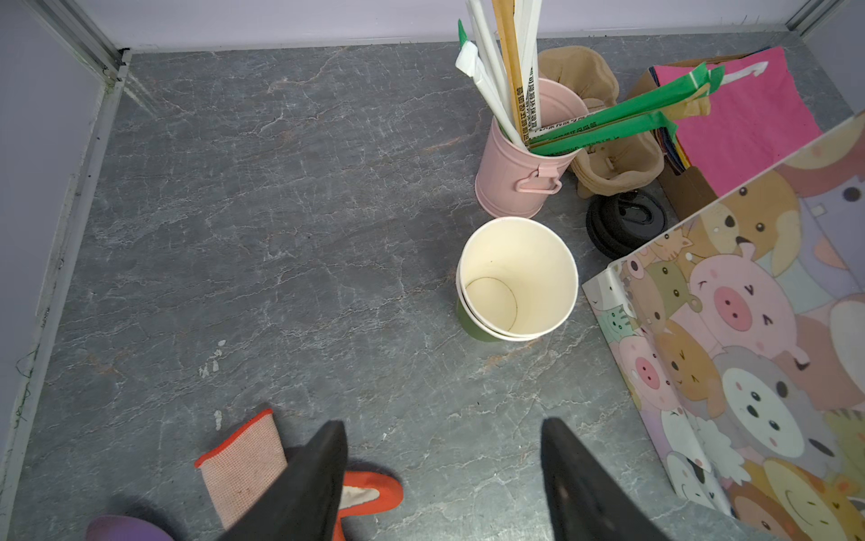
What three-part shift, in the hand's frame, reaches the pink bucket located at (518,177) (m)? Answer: 0.083 meters to the right, then 0.025 meters up, then 0.249 meters forward
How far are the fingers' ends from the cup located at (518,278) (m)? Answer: ~0.229 meters
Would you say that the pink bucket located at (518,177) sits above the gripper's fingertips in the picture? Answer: yes
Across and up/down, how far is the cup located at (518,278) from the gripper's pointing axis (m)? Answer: 0.083 meters to the right, then 0.060 meters down
